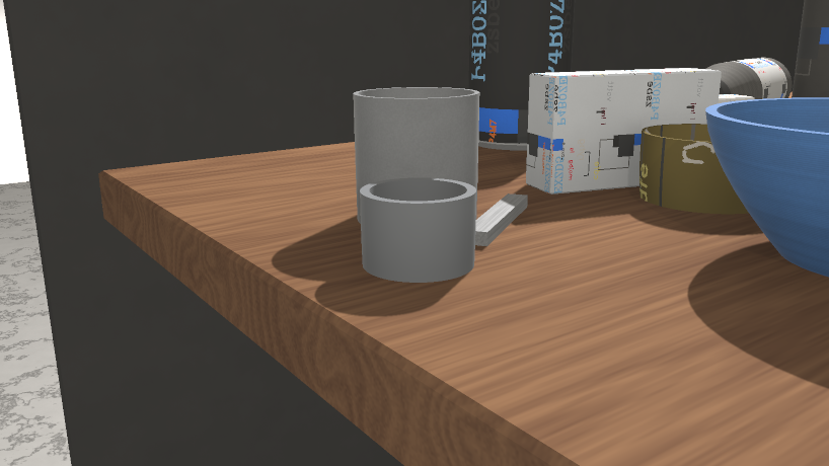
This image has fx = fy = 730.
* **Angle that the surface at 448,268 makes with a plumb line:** 1 deg
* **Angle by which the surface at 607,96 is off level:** 90 deg
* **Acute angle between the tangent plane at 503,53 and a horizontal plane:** 90 deg
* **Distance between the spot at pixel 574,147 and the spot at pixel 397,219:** 0.146 metres
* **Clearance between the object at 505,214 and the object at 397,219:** 0.009 metres
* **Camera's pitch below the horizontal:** 16 deg
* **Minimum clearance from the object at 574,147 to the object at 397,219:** 0.099 metres
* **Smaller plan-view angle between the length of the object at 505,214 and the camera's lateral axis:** 68 deg
